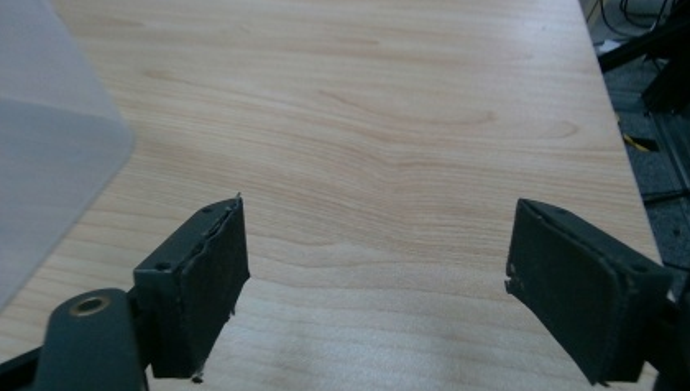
Q1. I'd like to know which is nearer the camera: the spot at [125, 59] or the spot at [628, 350].
A1. The spot at [628, 350].

Q2. the depth at the spot at [449, 239]? Round it. Say it as you would aloud.
A2. Fifteen centimetres.

Q3. between the spot at [46, 176] and the spot at [294, 66] which is further from camera
A3. The spot at [294, 66].

Q4. how far away is the spot at [657, 109] from the camera in this shot
Round it. Say it as you would aloud.
A4. One hundred eight centimetres.

Q5. I'd like the distance from the camera to the spot at [186, 357]. Round it. Say it as you would aloud.
A5. Seven centimetres.

